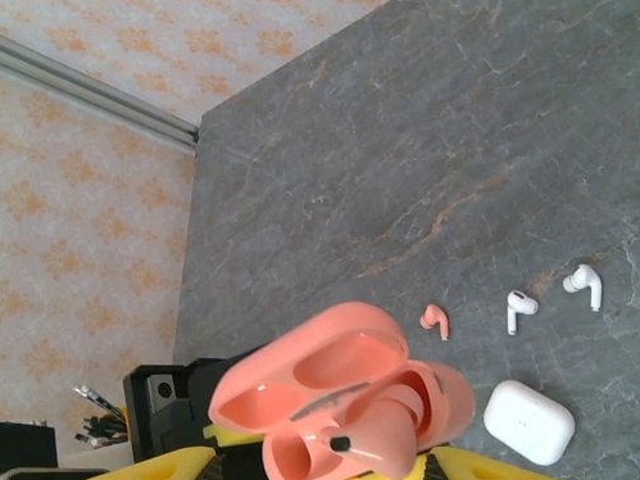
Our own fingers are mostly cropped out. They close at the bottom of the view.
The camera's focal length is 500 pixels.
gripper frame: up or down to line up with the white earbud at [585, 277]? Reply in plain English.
You'd move down.
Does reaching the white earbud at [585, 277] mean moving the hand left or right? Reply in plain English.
I'd say right.
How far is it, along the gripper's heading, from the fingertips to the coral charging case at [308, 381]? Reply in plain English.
Still 1.3 inches.
